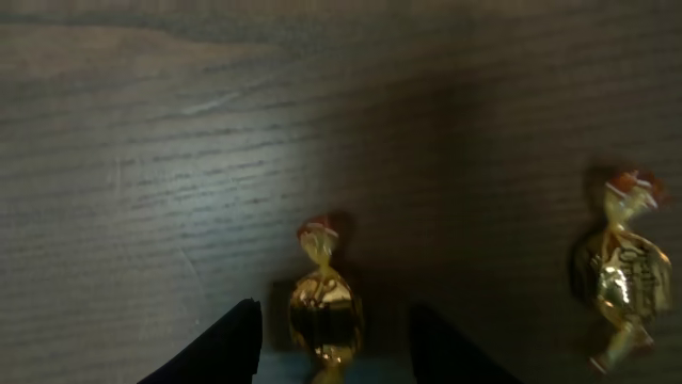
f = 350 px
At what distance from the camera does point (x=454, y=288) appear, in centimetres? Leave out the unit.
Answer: 10.6
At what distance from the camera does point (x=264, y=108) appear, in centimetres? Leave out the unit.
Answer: 10.2
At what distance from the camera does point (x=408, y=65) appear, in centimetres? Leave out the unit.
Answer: 10.2
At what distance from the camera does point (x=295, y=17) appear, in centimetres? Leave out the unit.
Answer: 10.1
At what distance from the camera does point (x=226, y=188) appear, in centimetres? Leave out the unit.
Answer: 10.4
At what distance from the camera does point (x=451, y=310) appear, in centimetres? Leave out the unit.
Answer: 10.6
